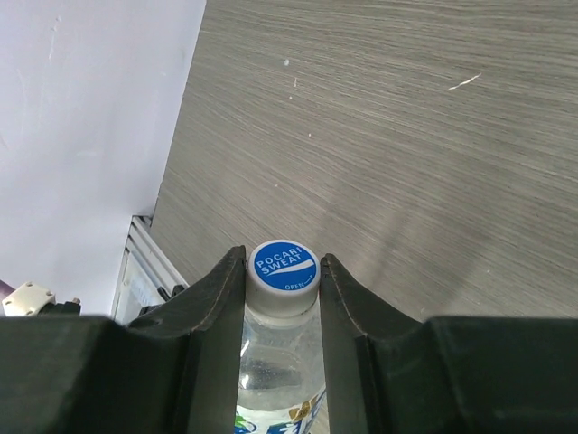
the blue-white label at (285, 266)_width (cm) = 2.3
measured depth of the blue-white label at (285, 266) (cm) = 13.3
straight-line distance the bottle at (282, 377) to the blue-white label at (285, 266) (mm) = 49
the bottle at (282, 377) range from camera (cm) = 14.4
